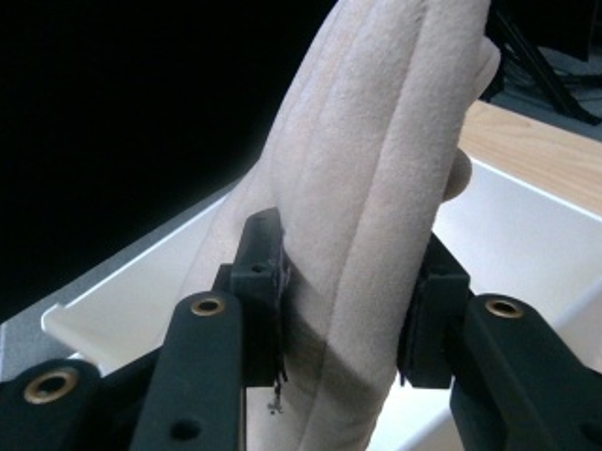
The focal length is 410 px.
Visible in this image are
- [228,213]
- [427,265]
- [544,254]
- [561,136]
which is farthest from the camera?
[561,136]

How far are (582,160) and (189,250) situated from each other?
1.240 ft

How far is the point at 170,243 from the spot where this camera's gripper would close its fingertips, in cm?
22.6

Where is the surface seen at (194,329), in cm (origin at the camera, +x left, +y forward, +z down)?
(1.7, 6.6, 1.7)

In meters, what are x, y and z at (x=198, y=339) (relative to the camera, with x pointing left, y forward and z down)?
(0.016, 0.063, 0.018)

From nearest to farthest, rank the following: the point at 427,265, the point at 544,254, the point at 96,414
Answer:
1. the point at 96,414
2. the point at 427,265
3. the point at 544,254

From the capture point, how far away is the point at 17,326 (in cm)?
144.2

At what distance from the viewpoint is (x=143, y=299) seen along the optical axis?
1.048 ft

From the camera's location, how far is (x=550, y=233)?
0.770 ft

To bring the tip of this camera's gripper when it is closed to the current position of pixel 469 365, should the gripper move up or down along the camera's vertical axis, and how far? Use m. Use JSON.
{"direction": "down", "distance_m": 0.017}

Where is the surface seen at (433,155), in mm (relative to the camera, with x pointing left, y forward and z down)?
(-23, 72, -12)

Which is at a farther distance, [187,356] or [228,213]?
[228,213]

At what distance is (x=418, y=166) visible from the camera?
2.86 inches

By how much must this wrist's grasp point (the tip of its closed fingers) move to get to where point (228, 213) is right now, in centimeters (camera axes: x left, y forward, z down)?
(3.4, 4.5, -1.1)

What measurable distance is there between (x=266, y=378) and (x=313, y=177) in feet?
0.135

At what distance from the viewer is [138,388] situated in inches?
2.60

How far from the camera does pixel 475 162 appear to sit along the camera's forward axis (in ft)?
0.801

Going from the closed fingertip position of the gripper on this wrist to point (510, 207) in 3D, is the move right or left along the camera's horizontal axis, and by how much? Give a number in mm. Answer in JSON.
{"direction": "right", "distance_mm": 118}

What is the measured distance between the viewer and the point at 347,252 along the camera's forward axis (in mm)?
77

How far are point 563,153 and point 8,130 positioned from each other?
0.543 m

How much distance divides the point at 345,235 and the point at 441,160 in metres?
0.022

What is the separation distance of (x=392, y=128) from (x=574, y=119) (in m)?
1.517

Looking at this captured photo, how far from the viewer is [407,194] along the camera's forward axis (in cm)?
7.3

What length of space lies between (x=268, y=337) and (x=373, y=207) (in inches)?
1.25

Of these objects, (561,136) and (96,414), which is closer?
(96,414)

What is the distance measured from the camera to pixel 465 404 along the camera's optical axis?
0.237 feet
